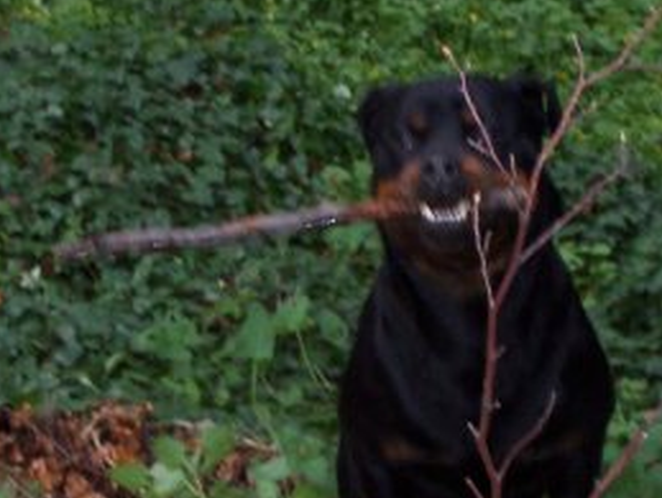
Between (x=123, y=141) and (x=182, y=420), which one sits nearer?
(x=182, y=420)

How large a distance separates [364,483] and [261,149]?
10.3 ft

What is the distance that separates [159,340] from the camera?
7435 millimetres

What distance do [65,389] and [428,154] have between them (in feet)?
6.00

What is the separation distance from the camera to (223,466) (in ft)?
21.7

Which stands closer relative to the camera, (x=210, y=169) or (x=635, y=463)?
(x=635, y=463)

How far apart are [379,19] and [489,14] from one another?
0.47m

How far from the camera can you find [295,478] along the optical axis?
6573 millimetres

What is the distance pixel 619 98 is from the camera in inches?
383

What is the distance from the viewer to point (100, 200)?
8.48m

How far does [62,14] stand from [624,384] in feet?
11.5

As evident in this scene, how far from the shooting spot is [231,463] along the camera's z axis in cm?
666

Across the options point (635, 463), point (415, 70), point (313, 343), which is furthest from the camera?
point (415, 70)

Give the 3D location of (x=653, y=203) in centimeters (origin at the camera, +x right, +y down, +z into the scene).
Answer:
(114, -16, 863)

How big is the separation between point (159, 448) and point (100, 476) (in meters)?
0.36

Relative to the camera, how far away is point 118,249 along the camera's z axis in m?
3.95

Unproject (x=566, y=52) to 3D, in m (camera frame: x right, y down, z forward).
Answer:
(0.97, -0.81, 10.11)

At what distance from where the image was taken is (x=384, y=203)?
5554mm

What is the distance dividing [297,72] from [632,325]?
6.44 feet

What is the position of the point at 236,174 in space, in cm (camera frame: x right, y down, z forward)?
(-34, -26, 877)

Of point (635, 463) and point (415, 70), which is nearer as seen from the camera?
point (635, 463)

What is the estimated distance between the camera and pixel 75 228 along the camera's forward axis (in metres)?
8.34

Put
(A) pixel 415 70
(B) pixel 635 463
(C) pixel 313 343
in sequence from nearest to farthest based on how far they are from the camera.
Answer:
(B) pixel 635 463 → (C) pixel 313 343 → (A) pixel 415 70
